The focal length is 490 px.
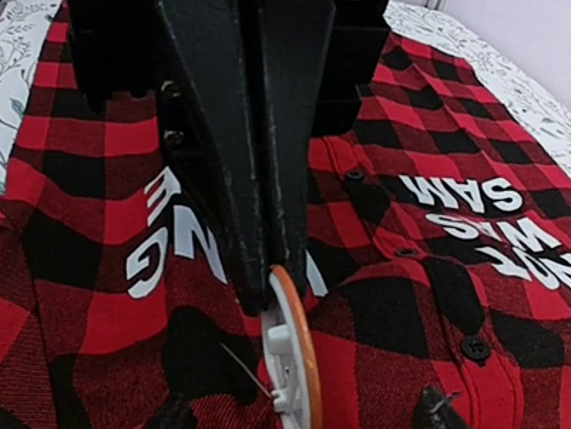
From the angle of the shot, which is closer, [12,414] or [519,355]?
[12,414]

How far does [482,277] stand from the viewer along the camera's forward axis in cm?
21.9

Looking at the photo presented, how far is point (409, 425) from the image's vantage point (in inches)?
5.67

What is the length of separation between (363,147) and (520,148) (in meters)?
0.191

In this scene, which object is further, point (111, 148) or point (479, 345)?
point (111, 148)

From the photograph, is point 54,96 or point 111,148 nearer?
point 111,148

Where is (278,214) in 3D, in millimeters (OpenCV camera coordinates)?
(-1, 0, 103)

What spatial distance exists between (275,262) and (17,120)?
0.257 meters

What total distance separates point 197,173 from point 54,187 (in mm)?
128

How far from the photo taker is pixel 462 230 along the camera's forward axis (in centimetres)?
28.4

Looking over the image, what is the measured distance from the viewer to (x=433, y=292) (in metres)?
0.191

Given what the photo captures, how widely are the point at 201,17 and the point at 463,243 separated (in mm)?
215

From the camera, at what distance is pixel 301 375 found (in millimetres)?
86

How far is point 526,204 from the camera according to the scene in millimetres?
347

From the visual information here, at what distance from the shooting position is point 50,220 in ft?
0.669

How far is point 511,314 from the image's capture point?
21.2cm

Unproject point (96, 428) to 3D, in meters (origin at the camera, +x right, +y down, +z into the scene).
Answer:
(-0.061, 0.070, 0.140)

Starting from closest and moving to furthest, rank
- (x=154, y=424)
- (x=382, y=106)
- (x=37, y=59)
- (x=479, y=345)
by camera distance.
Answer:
1. (x=154, y=424)
2. (x=479, y=345)
3. (x=37, y=59)
4. (x=382, y=106)

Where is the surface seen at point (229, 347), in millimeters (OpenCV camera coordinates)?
(-18, 42, 151)

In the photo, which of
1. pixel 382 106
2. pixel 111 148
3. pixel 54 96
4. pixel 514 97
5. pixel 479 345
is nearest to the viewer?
pixel 479 345

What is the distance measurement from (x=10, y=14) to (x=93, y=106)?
0.334 meters

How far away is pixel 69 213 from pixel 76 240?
0.022m

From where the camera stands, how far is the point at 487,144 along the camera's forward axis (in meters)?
0.420
